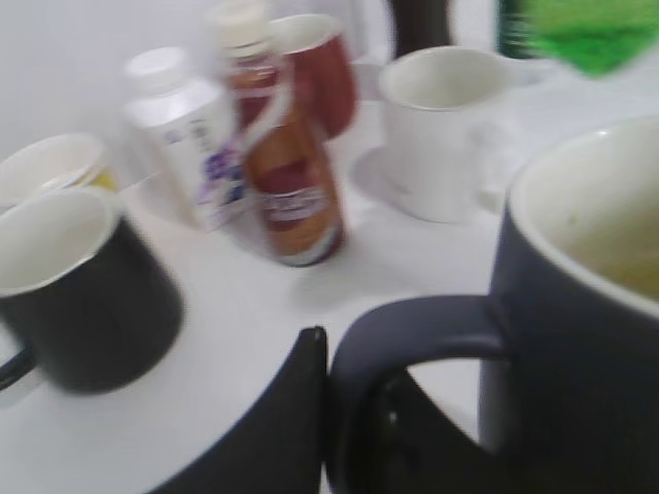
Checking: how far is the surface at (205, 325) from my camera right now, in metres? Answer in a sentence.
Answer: The z-distance from the camera to the surface at (205, 325) is 0.314 metres.
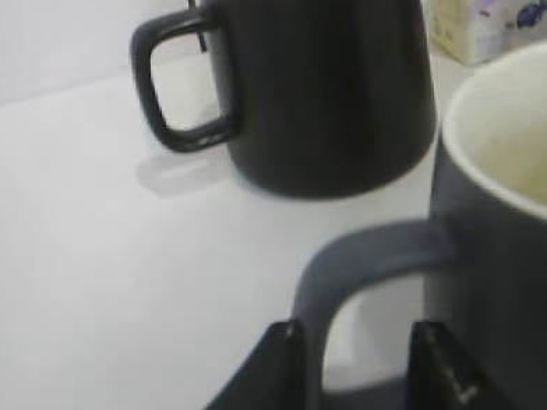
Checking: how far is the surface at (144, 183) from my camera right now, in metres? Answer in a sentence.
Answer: The z-distance from the camera to the surface at (144, 183) is 0.302 metres.
